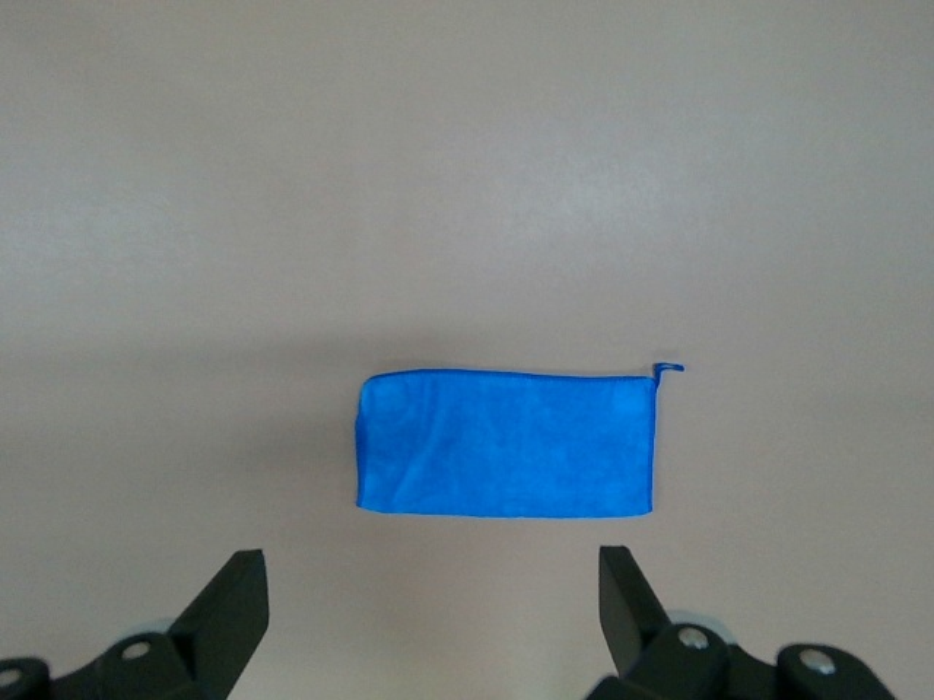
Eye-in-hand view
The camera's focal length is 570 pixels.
[request] How far ahead of the fingertips, in the direction they point, is the bright blue towel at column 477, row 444? Answer in a sentence.
[reply] Along the gripper's pointing direction, the bright blue towel lies ahead of the fingertips by 398 millimeters.
[request] Based on this wrist cam shot, is the bright blue towel left of where the TCP is now? Answer yes or no.
[reply] No.
